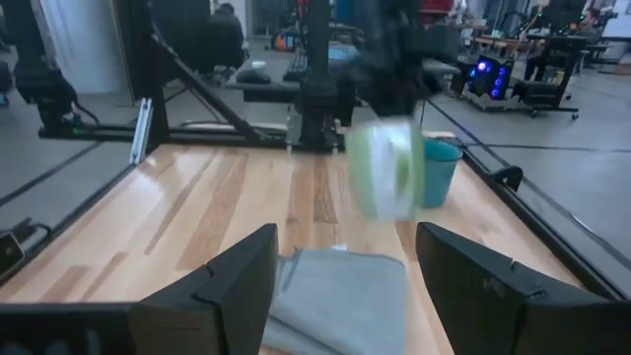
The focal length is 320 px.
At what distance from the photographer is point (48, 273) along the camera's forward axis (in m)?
0.39

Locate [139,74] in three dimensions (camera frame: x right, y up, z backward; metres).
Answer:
(-0.378, 0.225, -0.680)

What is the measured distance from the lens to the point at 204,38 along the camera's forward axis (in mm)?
4135

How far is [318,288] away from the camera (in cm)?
37.4

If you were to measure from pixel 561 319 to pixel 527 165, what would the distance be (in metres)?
3.41

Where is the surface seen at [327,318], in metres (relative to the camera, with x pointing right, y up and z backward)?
(0.012, -0.142, -0.328)

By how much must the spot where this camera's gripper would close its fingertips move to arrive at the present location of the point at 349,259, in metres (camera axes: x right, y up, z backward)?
(0.033, -0.087, -0.311)

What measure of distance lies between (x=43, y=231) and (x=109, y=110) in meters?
3.52

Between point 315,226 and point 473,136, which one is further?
point 473,136

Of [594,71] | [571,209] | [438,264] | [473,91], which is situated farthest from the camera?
[594,71]

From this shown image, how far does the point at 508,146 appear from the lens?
10.722ft

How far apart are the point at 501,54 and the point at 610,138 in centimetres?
175.2

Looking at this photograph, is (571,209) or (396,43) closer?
(396,43)

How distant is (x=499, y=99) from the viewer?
4.28 meters

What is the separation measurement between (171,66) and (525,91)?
180.83 inches

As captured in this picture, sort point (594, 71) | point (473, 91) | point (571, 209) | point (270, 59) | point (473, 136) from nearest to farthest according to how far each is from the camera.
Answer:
1. point (270, 59)
2. point (571, 209)
3. point (473, 136)
4. point (473, 91)
5. point (594, 71)

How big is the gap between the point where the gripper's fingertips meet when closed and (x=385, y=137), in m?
0.21

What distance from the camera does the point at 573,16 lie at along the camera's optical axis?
3786 mm

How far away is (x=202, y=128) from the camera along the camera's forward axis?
81.6cm

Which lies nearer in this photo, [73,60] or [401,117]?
[401,117]

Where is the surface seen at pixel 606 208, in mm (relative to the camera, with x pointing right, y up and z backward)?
(2118, -211, -2317)

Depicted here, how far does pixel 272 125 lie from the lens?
903 mm

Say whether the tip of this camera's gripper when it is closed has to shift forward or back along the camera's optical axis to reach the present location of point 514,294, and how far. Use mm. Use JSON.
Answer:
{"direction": "back", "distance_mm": 48}

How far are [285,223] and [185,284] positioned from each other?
448 millimetres

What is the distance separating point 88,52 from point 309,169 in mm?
4111

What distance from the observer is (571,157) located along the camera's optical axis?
3.08m

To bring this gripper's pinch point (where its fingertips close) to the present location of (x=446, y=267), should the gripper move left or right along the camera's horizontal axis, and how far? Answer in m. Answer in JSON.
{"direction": "right", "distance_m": 0.024}
